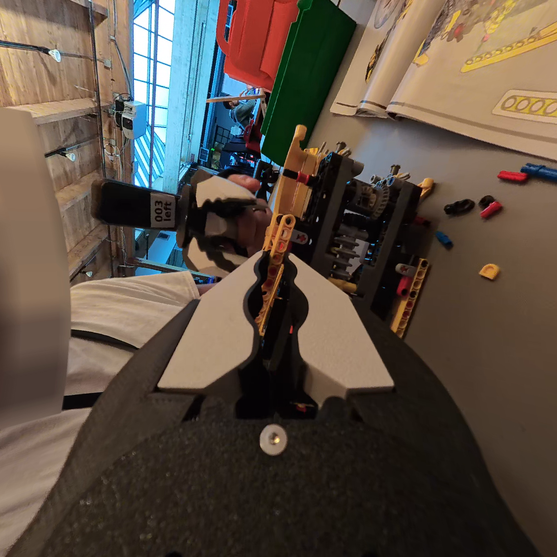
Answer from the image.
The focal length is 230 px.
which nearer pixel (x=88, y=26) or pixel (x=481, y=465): Pixel (x=481, y=465).
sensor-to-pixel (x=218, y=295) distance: 0.10 m.
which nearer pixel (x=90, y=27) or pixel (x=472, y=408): Pixel (x=472, y=408).
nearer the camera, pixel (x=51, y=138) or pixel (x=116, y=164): Pixel (x=51, y=138).
